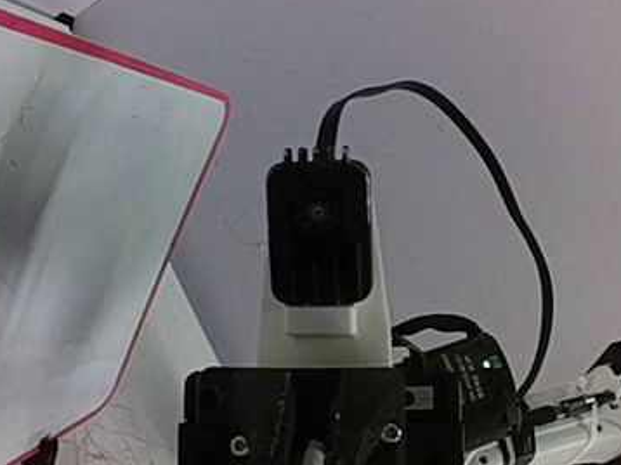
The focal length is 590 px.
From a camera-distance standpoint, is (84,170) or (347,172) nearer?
(347,172)

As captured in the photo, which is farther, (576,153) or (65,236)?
(576,153)

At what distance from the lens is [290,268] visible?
0.681 feet

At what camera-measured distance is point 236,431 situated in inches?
6.12

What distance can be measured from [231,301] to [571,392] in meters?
0.48

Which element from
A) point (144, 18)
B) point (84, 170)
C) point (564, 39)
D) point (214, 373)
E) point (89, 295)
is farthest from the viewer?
point (144, 18)

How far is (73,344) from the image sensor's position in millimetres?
360

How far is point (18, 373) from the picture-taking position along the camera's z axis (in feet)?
1.01

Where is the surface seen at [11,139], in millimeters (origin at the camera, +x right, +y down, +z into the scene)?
(-122, -37, 218)

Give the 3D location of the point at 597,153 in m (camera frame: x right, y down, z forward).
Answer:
(0.349, -0.091, 0.656)

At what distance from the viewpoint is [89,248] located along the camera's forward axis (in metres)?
0.32

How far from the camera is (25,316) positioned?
0.946 ft

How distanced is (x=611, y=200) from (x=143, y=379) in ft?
1.88

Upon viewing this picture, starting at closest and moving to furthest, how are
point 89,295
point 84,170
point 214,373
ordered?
point 214,373 → point 84,170 → point 89,295

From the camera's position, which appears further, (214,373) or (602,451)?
(602,451)

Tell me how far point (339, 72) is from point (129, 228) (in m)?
0.45

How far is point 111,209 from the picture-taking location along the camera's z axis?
327 millimetres

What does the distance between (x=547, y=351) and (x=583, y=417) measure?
34.0cm

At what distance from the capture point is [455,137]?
0.70 m

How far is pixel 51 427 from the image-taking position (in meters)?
0.38

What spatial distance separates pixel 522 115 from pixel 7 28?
2.028 feet

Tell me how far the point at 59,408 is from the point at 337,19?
22.43 inches

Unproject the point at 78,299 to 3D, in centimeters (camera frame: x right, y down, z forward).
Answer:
(-14.0, 4.2, 33.8)
